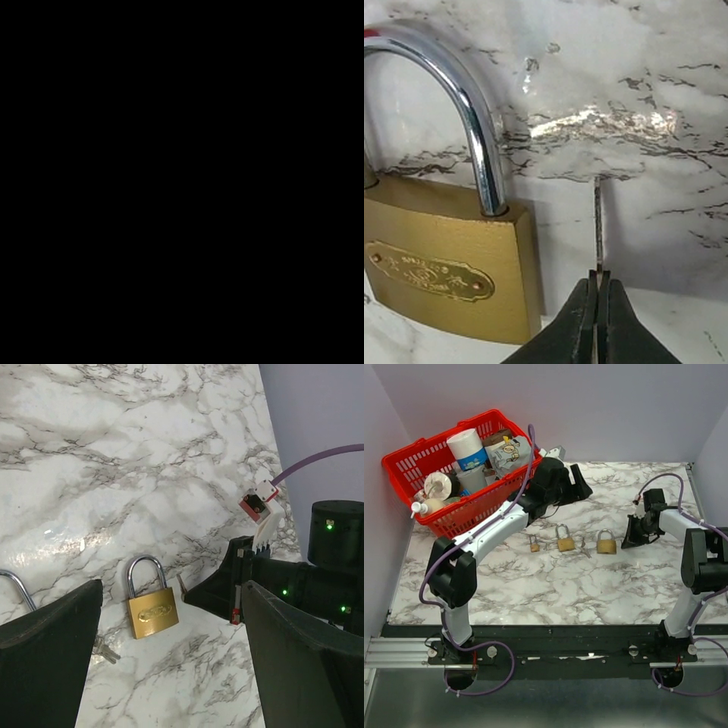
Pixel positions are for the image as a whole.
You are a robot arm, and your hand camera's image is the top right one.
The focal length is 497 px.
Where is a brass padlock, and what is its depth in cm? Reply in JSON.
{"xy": [442, 265], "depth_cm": 15.4}
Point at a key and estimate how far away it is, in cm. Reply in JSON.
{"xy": [597, 227], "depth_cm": 14.5}
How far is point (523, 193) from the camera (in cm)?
15.1
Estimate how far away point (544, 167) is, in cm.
14.3
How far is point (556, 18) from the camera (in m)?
0.119
